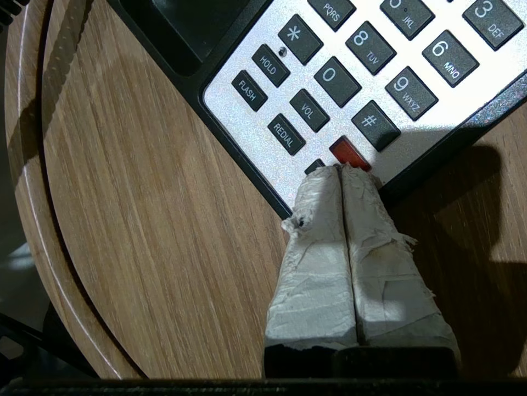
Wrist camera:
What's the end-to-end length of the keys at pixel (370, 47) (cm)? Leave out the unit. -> 1.5
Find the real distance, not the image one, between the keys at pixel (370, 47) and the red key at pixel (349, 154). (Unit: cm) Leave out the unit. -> 3.6
